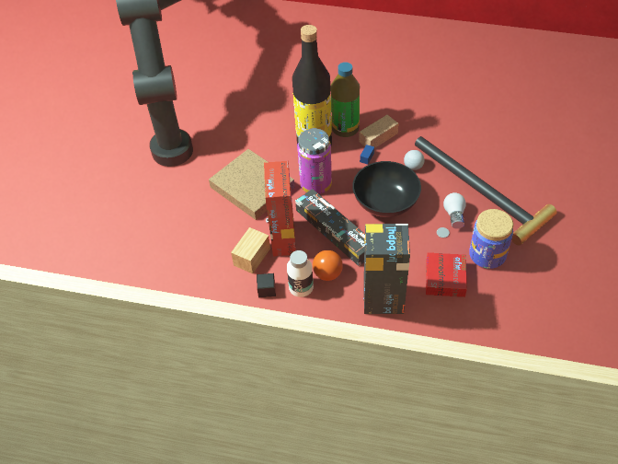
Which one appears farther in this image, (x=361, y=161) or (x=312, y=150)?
(x=361, y=161)

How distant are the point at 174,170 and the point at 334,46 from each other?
52.8 centimetres

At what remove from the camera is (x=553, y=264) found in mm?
1431

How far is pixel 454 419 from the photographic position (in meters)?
0.94

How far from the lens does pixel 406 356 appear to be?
2.759 feet

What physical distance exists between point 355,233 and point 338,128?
0.30 meters

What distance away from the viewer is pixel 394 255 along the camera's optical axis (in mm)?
1237

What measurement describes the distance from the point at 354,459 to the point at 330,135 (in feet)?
2.41

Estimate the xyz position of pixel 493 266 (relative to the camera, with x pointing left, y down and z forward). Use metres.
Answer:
(-0.348, 0.065, 1.420)

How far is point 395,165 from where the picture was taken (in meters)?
1.54

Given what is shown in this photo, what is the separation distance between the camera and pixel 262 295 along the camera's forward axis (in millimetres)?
1409

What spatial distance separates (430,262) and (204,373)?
57.0 centimetres

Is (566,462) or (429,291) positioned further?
(429,291)

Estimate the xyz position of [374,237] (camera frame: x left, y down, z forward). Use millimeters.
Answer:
(-109, 10, 1256)

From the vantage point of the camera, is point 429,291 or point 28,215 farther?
point 28,215

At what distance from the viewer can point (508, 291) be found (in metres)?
1.40

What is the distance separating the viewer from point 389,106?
67.56 inches
